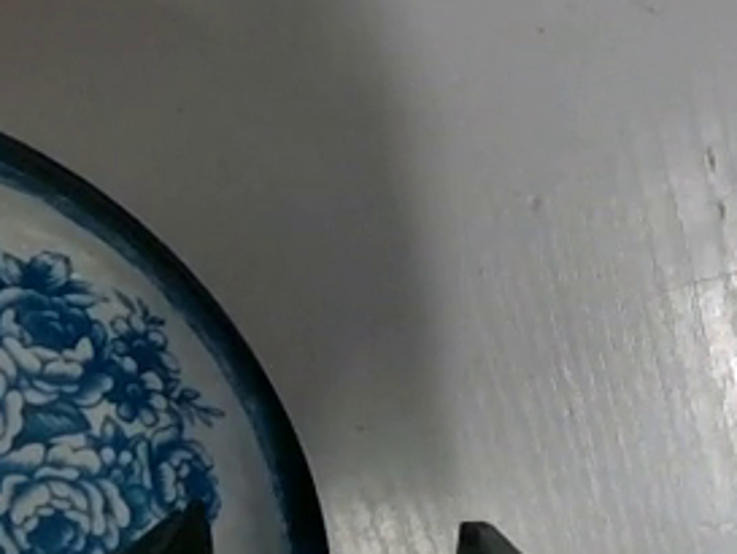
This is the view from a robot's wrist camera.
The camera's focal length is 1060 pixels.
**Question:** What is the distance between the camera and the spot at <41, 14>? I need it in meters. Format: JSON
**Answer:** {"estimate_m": 0.169}

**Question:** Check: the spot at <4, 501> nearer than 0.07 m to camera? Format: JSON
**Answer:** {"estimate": false}

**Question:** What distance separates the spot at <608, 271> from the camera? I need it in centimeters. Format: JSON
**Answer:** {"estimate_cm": 16.9}

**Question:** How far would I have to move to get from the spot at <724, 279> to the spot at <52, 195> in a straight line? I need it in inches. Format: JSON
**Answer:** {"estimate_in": 4.0}

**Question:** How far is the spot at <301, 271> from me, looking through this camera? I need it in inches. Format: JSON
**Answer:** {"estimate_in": 6.8}

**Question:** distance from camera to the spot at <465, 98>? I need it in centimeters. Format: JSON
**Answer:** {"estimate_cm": 16.6}

